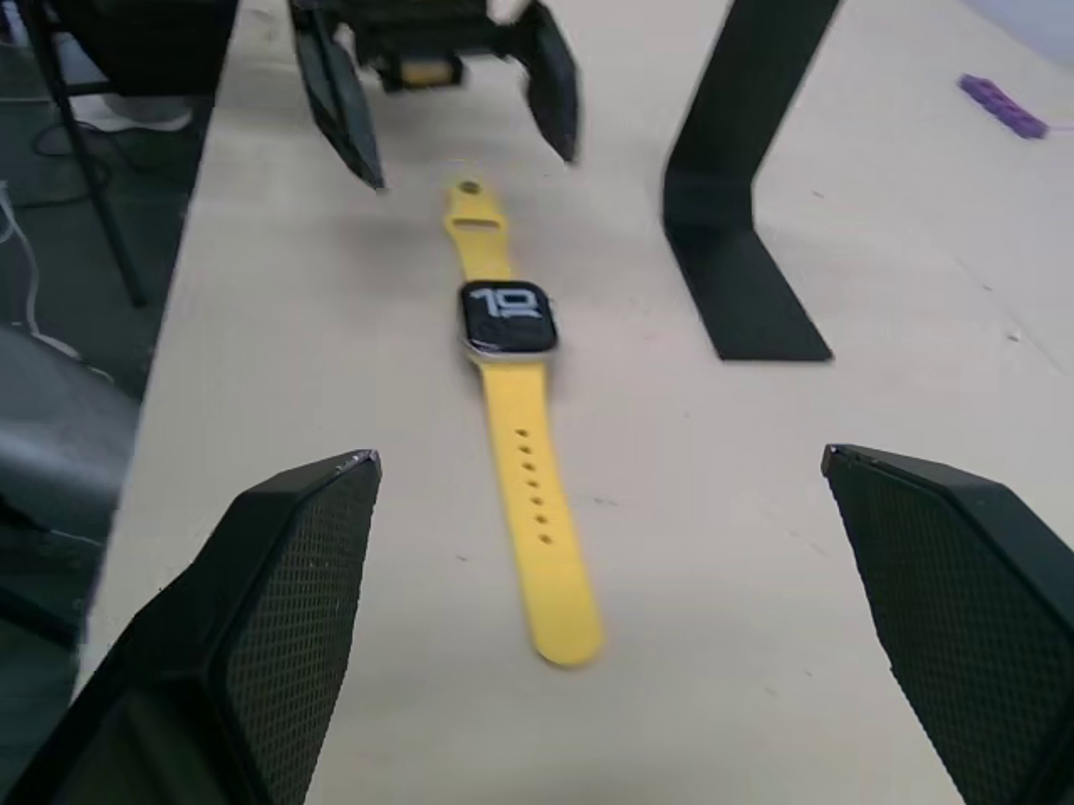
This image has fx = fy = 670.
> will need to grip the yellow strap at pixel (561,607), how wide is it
0.7 in.
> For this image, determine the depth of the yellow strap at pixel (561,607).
7.2 in.
